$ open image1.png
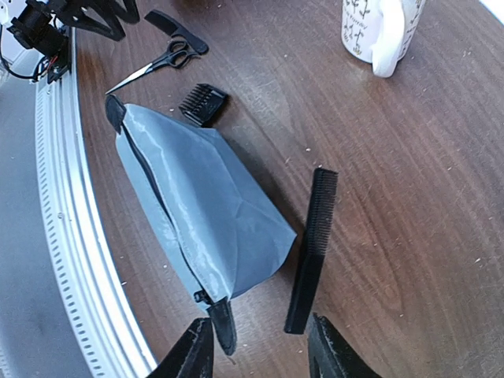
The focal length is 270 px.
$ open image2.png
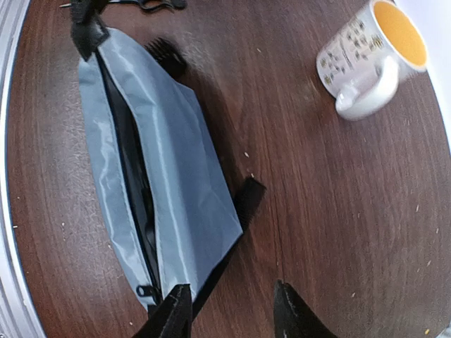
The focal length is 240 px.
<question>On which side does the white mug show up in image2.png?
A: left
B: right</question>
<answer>B: right</answer>
